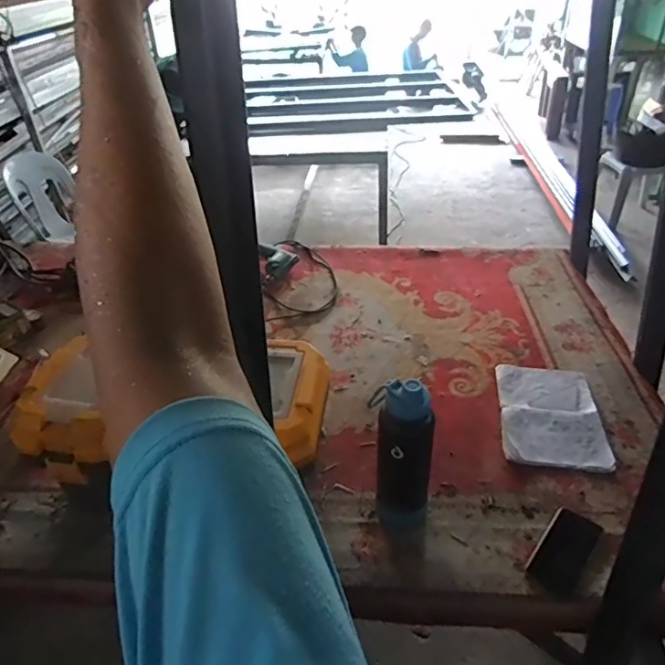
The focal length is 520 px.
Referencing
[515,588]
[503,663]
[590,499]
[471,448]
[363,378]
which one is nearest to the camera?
[515,588]

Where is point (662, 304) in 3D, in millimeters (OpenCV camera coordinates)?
(740, -62, 1161)

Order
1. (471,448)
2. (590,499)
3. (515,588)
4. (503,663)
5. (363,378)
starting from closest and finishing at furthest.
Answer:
(515,588)
(590,499)
(471,448)
(363,378)
(503,663)

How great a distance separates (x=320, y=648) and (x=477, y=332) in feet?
4.14

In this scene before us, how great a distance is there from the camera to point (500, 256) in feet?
5.53

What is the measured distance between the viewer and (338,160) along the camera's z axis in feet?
8.55

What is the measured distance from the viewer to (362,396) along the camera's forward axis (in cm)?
119.5

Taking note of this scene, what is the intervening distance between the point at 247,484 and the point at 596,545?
0.87m

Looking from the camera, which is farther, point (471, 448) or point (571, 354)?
point (571, 354)

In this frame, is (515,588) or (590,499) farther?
(590,499)

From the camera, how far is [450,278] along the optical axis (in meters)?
1.61

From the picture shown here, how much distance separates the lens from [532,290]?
1530mm

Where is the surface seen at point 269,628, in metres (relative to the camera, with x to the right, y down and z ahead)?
(-0.021, 0.098, 0.171)

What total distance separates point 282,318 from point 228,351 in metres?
1.17

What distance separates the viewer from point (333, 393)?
120.2 cm

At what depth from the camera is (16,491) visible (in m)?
1.02

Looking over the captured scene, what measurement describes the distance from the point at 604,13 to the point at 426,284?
0.82 m

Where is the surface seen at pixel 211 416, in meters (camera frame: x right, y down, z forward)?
(-0.053, 0.037, 0.225)

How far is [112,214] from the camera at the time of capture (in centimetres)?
25.9

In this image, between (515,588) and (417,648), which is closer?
(515,588)

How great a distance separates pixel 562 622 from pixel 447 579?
0.19m

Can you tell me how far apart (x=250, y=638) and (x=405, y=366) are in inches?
44.07

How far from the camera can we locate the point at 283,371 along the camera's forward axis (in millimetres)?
891
